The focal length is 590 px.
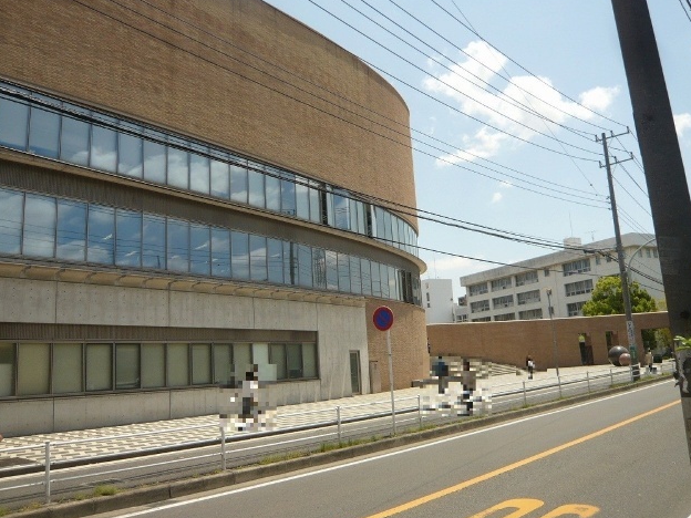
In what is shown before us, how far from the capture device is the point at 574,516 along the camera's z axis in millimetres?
6622

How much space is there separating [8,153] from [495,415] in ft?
52.6

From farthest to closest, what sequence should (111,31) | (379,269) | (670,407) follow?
(379,269)
(111,31)
(670,407)

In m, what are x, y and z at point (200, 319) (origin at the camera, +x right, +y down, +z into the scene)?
(-5.46, 2.28, 22.20)

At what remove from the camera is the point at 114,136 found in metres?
20.5

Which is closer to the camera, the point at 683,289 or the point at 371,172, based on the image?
the point at 683,289

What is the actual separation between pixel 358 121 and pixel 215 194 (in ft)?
39.4

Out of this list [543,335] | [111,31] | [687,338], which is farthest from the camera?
[543,335]

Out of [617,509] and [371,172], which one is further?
[371,172]

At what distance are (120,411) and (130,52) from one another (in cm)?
1262

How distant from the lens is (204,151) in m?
22.8

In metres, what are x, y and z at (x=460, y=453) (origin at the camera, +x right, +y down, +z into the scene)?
(2.25, 3.82, 11.52)

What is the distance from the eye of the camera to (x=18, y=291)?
17.2 meters

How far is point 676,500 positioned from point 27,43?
20.2 meters

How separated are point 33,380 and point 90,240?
4596mm

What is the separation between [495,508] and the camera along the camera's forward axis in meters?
7.13

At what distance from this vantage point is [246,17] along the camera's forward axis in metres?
26.4

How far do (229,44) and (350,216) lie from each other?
33.6 ft

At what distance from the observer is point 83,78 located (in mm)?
19591

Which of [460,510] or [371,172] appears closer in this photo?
[460,510]

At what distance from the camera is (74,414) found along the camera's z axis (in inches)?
714

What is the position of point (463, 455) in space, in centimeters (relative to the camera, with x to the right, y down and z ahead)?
(226, 377, 1123)

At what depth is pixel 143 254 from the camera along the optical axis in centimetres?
2053
